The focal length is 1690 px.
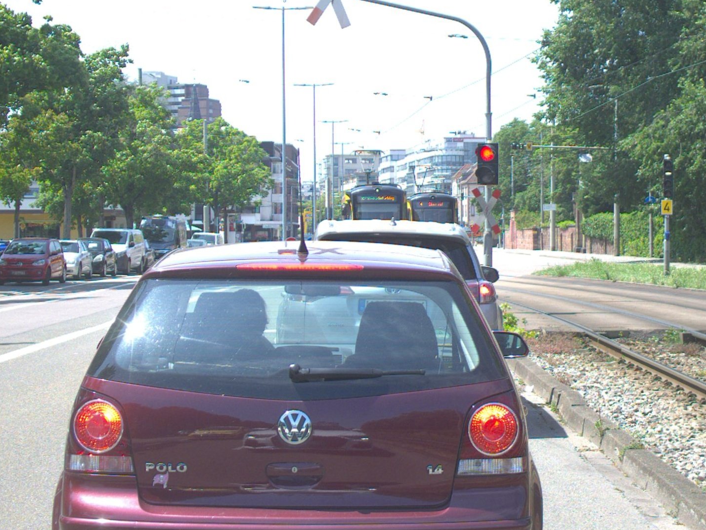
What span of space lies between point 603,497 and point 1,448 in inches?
174

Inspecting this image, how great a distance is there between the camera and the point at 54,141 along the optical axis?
206ft

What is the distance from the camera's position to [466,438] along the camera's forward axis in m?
5.28

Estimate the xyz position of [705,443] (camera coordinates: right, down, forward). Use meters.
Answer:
(2.62, 1.32, 12.57)

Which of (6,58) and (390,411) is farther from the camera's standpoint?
(6,58)

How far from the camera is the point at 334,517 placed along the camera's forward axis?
205 inches

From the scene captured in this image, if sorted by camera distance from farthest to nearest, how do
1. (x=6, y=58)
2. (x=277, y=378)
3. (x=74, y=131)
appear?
1. (x=74, y=131)
2. (x=6, y=58)
3. (x=277, y=378)

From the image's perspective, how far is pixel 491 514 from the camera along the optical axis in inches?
207

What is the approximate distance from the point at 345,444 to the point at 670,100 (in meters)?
69.2

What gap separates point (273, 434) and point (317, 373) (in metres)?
0.34

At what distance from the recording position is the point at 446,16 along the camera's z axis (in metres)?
30.1

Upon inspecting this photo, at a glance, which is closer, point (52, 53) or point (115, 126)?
point (52, 53)

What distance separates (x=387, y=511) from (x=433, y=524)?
153mm

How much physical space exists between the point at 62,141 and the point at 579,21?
25.9 m

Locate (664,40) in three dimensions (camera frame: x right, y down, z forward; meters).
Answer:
(13.15, -9.39, 71.34)

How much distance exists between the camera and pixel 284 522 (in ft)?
17.0

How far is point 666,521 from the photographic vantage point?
9.34m

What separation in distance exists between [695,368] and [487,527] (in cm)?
1501

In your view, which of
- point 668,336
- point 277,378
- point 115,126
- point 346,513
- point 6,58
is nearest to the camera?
point 346,513

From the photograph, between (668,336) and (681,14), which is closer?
(668,336)

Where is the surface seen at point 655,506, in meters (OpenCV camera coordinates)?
(1.76, 1.40, 9.82)

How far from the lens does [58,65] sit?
4873 cm

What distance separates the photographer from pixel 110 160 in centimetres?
7304
